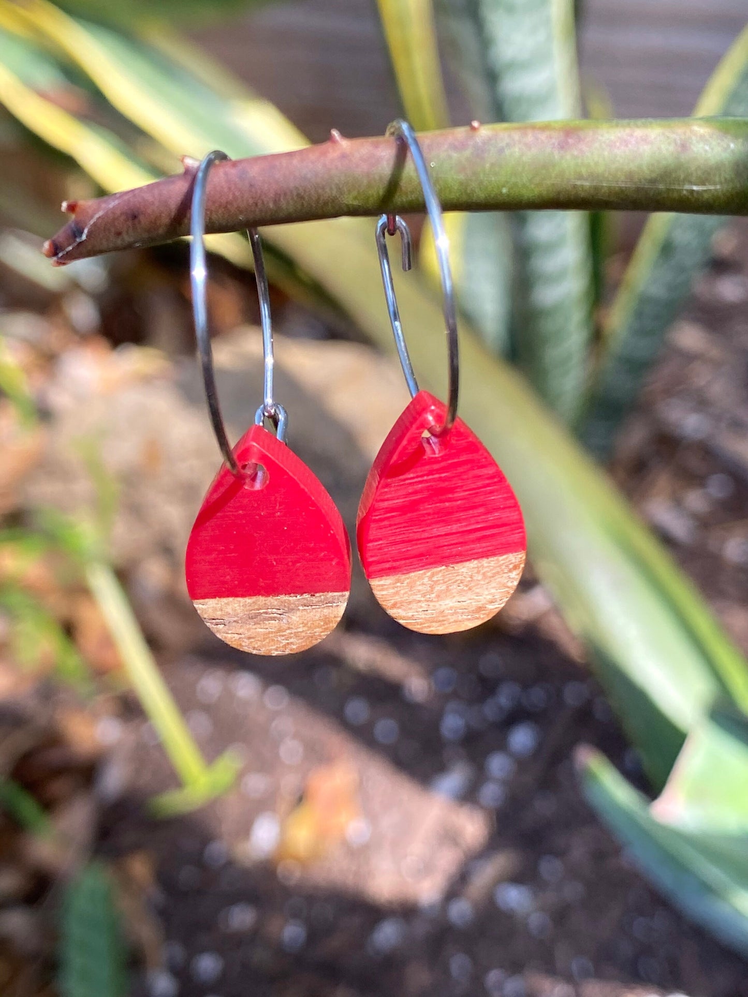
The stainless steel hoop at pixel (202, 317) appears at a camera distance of 8.0 centimeters.
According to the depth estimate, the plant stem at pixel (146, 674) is 20.4 centimeters from the camera.
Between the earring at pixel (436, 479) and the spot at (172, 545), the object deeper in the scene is the spot at (172, 545).
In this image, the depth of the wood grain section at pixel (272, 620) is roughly 9.6 centimeters.
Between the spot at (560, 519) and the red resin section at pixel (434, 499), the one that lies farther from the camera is the spot at (560, 519).
